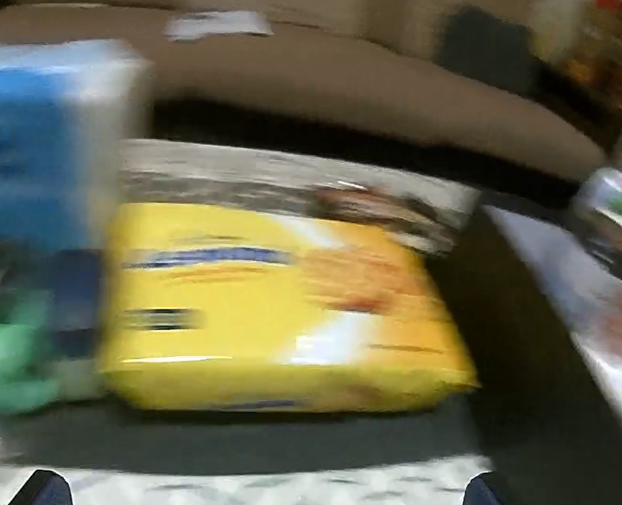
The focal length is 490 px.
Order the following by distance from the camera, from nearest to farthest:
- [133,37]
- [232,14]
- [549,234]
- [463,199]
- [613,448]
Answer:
[613,448]
[549,234]
[463,199]
[133,37]
[232,14]

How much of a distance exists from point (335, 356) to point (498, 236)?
0.15 meters

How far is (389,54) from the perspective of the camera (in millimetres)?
1371

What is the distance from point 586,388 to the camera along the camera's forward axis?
233 millimetres

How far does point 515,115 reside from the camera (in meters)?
1.26

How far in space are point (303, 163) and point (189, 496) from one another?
0.43 metres

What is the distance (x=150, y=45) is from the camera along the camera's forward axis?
0.95 metres

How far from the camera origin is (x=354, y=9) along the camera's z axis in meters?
1.37

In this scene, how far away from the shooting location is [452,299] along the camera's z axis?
378 millimetres

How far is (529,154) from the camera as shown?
1246 mm

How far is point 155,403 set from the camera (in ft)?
0.81

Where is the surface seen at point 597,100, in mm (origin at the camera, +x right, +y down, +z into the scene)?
(955, -548, 1380)

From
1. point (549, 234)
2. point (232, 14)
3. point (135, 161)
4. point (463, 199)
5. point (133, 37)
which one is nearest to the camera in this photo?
point (549, 234)

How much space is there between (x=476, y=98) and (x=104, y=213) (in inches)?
47.40

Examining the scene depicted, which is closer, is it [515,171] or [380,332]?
[380,332]

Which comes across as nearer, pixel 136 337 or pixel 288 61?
pixel 136 337

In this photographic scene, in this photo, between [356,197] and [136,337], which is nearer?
[136,337]

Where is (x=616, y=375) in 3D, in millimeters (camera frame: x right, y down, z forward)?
(333, 115, 439)

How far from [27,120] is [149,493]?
214mm

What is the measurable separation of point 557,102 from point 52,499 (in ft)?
6.04

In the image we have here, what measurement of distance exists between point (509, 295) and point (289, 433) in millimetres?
173

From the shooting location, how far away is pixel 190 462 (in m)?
0.25

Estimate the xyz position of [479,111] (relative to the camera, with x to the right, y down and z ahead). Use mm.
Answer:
(436, -377, 1180)
